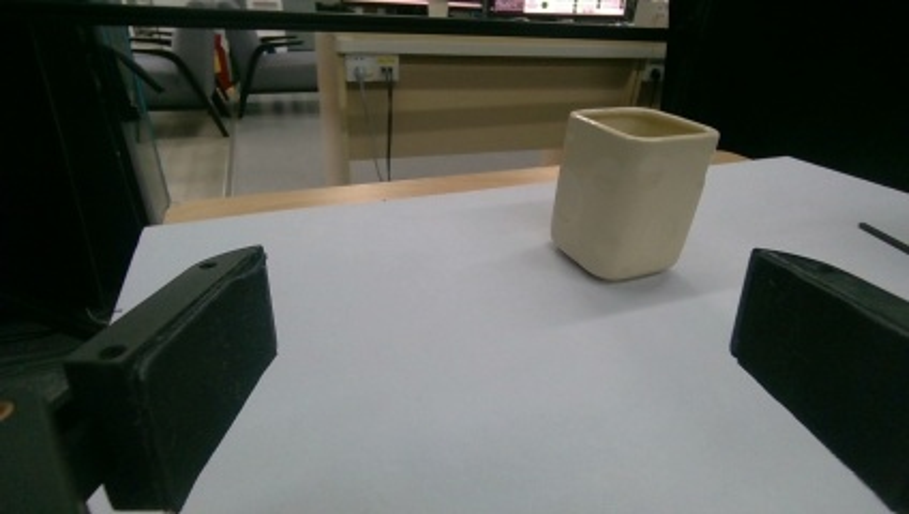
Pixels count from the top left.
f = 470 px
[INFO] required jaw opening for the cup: 0.097 metres.
